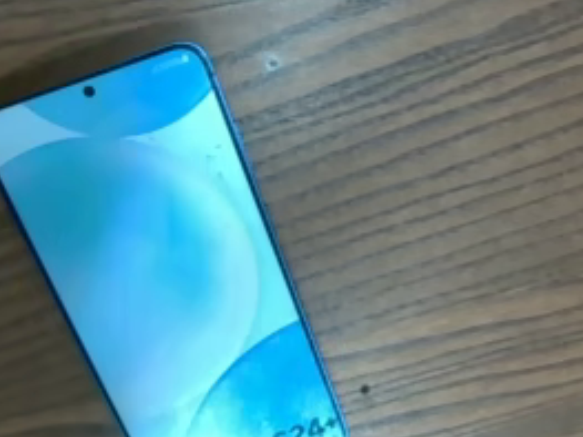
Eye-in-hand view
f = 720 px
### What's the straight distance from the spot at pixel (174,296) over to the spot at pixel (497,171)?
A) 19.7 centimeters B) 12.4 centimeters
B

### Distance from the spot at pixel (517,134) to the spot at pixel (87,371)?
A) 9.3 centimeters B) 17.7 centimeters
B

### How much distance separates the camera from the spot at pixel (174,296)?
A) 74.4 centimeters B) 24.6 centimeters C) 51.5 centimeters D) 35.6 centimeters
B

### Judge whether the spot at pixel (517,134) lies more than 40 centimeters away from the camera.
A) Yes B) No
B

